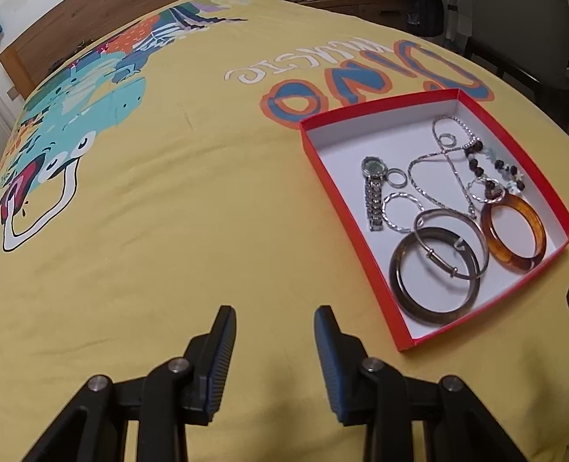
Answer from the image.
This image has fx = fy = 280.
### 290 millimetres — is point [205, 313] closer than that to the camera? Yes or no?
Yes

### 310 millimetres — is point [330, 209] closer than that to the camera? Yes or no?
Yes

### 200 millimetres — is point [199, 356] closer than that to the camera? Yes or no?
Yes

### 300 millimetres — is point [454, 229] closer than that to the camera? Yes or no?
Yes

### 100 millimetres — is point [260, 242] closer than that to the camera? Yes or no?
No

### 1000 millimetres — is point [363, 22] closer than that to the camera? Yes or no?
Yes

